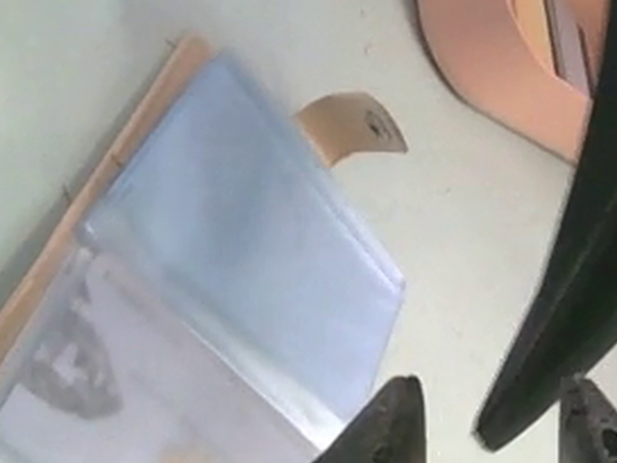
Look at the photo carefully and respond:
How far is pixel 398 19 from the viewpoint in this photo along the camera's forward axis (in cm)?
38.1

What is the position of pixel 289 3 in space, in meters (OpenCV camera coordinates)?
(-0.005, -0.074, 0.328)

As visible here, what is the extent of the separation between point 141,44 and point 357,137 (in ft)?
0.224

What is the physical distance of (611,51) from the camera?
7.53 inches

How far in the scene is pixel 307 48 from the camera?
1.075 feet

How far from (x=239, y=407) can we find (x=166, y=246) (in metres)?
0.043

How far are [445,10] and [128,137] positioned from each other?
172mm

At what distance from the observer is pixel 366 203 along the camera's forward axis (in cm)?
32.9

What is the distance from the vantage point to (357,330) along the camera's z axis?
289mm

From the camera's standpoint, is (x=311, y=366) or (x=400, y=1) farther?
(x=400, y=1)

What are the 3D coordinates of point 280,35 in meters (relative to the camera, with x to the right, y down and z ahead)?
(-0.007, -0.062, 0.318)

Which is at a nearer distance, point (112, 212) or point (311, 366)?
point (112, 212)

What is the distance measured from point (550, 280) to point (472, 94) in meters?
0.193

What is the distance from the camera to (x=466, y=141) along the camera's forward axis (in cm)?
39.7

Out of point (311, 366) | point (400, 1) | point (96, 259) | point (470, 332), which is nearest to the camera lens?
point (96, 259)

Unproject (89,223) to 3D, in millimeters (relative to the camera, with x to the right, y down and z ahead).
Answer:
(-48, -1, 236)

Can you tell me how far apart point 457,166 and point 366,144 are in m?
0.093

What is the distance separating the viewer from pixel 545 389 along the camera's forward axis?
0.734ft

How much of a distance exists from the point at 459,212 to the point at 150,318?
17.1 cm

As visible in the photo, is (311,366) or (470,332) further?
(470,332)

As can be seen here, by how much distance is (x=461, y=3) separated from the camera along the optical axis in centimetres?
37.7

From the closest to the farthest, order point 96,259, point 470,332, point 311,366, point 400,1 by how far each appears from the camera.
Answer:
point 96,259 → point 311,366 → point 470,332 → point 400,1

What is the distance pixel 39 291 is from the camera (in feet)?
0.721
